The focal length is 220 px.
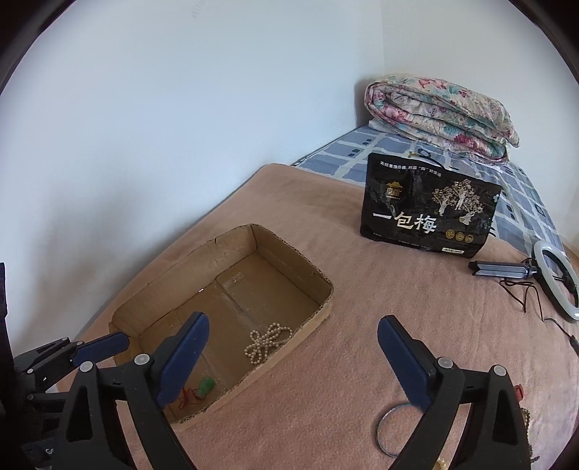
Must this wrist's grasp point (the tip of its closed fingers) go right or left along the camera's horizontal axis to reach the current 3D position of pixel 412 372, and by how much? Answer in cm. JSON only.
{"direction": "right", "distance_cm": 4.7}

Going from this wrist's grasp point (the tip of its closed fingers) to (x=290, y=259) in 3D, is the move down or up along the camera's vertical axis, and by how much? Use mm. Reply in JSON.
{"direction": "up", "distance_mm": 26}

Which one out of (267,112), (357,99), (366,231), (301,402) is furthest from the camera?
(357,99)

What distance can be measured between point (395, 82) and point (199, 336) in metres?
1.039

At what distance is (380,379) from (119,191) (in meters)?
0.472

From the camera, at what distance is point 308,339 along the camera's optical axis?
0.258 meters

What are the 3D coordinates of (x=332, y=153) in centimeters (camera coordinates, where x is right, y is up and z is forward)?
(13.7, 32.6, 68.5)

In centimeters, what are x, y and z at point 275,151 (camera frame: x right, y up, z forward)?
(-4.3, 27.5, 57.3)

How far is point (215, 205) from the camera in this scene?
0.480m

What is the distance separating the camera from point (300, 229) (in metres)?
0.400

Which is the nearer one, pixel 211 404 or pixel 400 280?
pixel 211 404

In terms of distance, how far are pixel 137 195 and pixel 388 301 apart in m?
0.443

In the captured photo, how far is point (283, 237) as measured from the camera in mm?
387

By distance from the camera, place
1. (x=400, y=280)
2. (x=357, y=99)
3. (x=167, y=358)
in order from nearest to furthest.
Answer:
(x=167, y=358) < (x=400, y=280) < (x=357, y=99)

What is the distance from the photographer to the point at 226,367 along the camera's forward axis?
0.232 meters

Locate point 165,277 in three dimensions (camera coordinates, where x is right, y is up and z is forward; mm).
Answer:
(-170, -37, 266)

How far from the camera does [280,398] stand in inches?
8.19

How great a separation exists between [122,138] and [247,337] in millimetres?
365

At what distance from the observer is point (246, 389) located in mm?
217

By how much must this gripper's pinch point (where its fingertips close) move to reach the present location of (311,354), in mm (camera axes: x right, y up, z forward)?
(23, -87, 114)

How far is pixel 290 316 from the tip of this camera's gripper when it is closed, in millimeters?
152

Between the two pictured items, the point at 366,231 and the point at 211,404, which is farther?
the point at 366,231

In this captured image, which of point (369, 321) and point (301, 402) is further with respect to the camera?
point (369, 321)

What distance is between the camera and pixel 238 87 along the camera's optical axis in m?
0.381

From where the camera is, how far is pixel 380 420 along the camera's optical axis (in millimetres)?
176

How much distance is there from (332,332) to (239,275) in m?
0.156

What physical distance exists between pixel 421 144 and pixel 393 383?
0.931 meters
